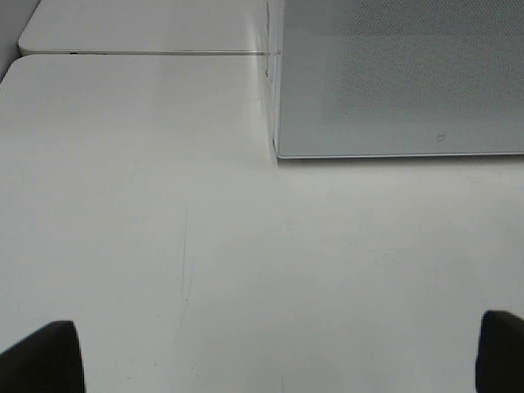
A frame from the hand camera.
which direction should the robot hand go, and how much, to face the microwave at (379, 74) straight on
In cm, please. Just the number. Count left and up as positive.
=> -10.2, 2.7
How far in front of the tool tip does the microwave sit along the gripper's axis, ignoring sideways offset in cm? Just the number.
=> 37.4
